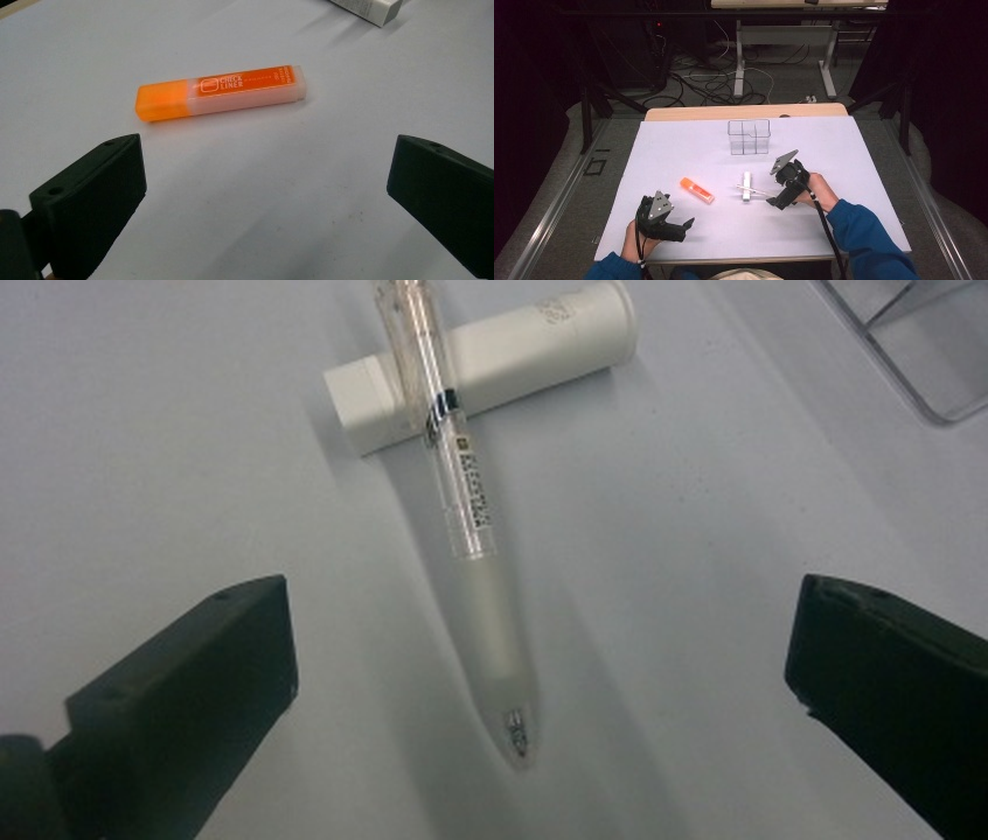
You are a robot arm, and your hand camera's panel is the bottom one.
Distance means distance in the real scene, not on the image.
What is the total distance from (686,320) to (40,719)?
0.740 ft

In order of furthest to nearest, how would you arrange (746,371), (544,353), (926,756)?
(746,371), (544,353), (926,756)

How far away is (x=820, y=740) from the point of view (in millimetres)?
138

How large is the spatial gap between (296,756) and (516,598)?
7.1cm

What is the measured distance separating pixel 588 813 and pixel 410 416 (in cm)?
11.7

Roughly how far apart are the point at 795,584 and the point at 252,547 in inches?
6.28

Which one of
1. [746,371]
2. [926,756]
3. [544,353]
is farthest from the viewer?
[746,371]

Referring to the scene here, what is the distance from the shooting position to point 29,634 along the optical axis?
0.14 meters

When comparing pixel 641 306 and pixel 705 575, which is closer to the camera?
pixel 705 575

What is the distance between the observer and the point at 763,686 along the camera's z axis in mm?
142

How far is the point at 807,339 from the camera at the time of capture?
0.17 metres

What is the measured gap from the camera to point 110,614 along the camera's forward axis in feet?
0.45

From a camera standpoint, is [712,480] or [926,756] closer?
[926,756]

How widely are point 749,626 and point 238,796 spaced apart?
145 mm

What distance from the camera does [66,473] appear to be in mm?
148

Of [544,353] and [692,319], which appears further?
[692,319]

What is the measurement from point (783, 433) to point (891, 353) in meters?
0.05

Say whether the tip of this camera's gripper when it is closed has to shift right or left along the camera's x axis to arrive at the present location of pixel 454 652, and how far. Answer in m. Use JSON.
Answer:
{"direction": "left", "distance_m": 0.019}

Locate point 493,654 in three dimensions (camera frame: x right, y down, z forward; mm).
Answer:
(0, 26, 140)

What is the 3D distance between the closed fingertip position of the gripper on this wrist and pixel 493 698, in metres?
0.04

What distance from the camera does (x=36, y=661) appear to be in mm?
134

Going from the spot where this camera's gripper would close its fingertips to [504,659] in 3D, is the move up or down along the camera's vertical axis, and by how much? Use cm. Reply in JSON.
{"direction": "down", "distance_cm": 2.1}

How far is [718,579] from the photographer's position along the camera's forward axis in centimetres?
14.9

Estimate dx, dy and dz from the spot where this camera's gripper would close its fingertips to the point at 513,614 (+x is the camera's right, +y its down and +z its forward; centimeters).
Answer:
(-0.3, 0.9, 3.1)

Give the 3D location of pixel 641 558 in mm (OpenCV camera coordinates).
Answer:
(44, 0, 150)

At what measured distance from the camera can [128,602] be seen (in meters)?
0.14

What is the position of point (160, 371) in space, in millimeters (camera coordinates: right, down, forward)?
(-105, -59, 159)
